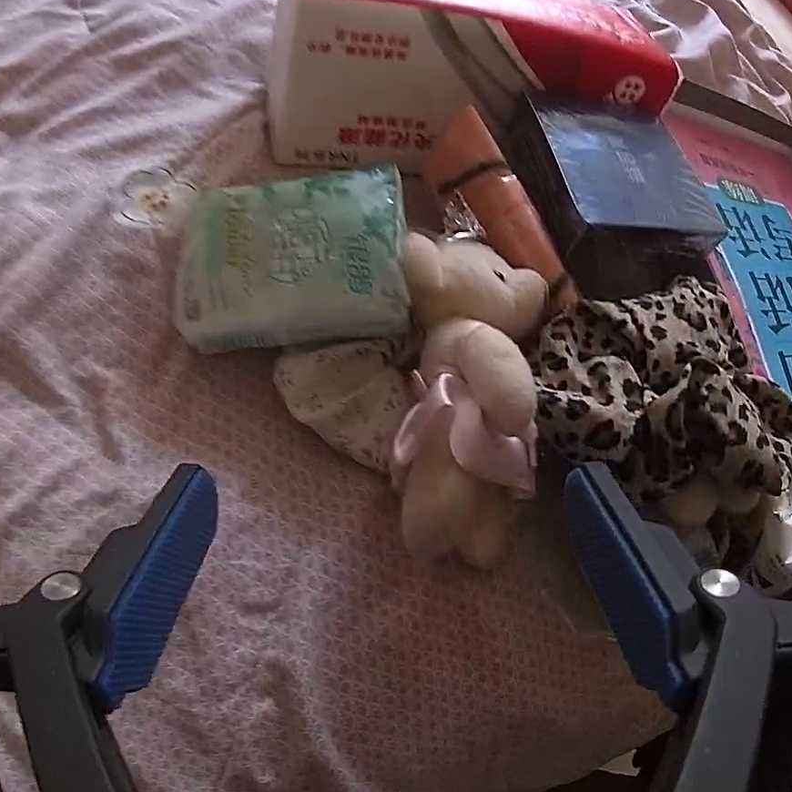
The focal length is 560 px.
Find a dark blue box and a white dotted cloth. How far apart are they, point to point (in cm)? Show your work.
Dark blue box: at (618, 197), depth ~ 18.8 cm
White dotted cloth: at (338, 406), depth ~ 17.3 cm
Gap across the image ~ 12.2 cm
Depth gap = 18.8 - 17.3 = 1.5 cm
Total distance = sqrt(gap across the image**2 + depth gap**2) = sqrt(12.2**2 + 1.5**2) = 12.3 cm
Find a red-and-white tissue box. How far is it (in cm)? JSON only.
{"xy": [401, 51], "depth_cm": 19.3}
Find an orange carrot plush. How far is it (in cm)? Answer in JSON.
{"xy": [491, 197], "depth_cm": 19.1}
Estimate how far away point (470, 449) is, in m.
0.14
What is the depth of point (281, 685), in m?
0.14
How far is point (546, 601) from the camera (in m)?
0.17
